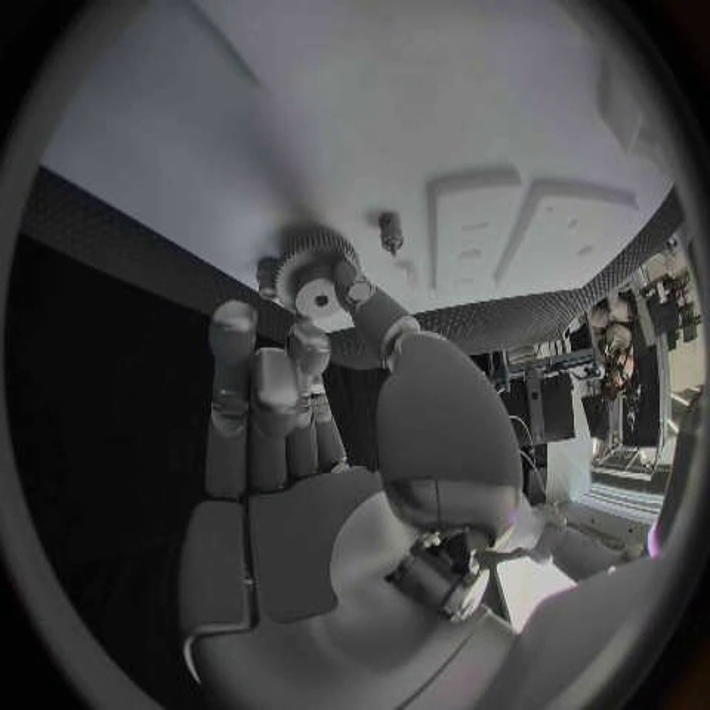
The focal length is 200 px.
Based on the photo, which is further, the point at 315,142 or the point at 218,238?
the point at 218,238

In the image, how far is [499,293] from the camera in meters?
0.19

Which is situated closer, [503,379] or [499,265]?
[499,265]

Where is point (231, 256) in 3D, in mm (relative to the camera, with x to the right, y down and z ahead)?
(-89, -60, 127)

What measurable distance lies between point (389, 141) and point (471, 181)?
0.05 meters

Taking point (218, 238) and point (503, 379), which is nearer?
point (218, 238)

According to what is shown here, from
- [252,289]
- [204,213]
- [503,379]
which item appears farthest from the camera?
[503,379]

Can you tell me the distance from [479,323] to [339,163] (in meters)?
0.32

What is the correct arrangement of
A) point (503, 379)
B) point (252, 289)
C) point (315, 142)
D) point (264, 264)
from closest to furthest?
point (315, 142), point (264, 264), point (252, 289), point (503, 379)

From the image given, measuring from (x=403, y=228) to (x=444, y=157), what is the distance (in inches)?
1.93

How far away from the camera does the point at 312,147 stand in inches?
2.68

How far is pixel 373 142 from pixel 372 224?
1.88 inches

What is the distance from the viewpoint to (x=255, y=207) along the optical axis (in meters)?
0.09

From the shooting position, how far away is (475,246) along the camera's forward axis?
0.390ft

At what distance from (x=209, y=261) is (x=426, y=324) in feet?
0.94

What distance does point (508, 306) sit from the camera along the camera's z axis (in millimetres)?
229

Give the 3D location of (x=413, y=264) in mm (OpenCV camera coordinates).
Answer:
(53, -60, 153)

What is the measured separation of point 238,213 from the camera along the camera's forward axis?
94 millimetres

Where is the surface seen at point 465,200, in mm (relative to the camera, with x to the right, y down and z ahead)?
(62, -67, 85)

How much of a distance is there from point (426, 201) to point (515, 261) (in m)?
0.11

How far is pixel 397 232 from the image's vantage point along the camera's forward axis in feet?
0.34

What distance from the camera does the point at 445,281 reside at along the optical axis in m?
0.17

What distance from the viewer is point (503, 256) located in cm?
12.7
